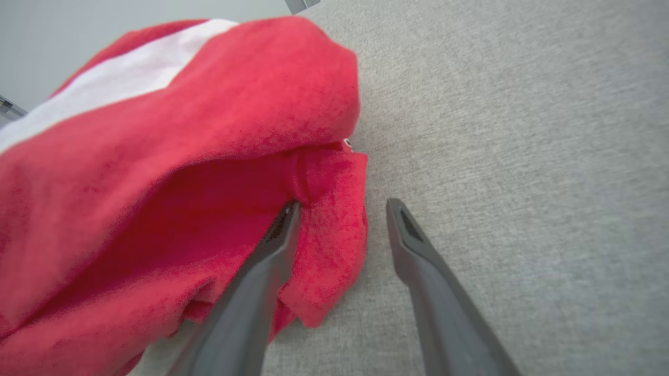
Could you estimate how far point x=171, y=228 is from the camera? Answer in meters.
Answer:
0.099 meters
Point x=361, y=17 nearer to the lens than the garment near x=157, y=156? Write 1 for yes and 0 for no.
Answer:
0
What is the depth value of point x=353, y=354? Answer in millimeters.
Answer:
98 millimeters
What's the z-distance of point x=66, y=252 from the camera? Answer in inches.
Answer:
3.0 inches
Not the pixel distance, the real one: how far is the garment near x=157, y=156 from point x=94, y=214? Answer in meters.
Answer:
0.026 meters
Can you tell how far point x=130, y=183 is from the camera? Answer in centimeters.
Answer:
7.9 centimeters
